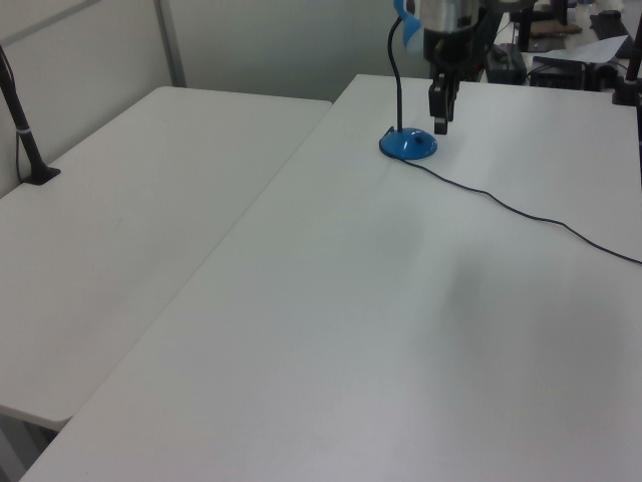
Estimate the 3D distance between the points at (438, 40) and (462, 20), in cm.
4.6
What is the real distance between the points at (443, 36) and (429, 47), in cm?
3.4
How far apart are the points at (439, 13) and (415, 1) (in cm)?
6.5
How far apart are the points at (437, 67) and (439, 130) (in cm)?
11.1
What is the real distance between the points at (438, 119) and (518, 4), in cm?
25.7
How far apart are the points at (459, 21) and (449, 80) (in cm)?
10.1
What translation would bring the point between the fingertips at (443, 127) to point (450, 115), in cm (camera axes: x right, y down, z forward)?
1.4, -2.0, 0.6
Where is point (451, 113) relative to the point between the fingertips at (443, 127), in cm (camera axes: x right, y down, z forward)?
1.5, -2.3, 0.3
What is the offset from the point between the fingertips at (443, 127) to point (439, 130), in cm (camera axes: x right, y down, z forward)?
-1.3, 1.1, -3.0
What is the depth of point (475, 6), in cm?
90.5
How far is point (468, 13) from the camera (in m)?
0.900
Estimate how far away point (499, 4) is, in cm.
79.5
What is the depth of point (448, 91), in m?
0.992
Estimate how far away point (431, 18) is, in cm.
91.0
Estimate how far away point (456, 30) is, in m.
0.924
